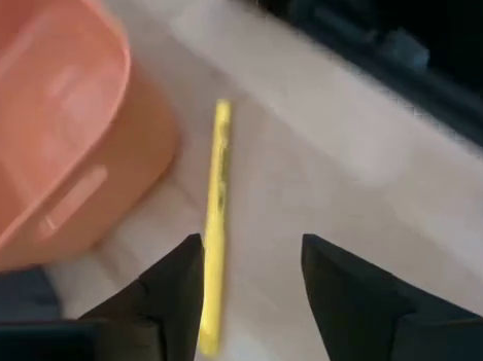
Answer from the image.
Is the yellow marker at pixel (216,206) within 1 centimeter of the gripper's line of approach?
no

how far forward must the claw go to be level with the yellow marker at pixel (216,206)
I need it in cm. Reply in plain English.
The forward distance from the fingertips along the tool axis to the yellow marker at pixel (216,206) is 7.6 centimeters.

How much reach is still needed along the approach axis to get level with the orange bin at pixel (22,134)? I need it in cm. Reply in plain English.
Depth-wise, along the approach, the orange bin at pixel (22,134) lies in front of the fingers by 15.4 centimeters.

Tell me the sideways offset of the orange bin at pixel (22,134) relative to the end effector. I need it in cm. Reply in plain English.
The horizontal offset in the image from the tool tip to the orange bin at pixel (22,134) is 16.1 centimeters to the left.

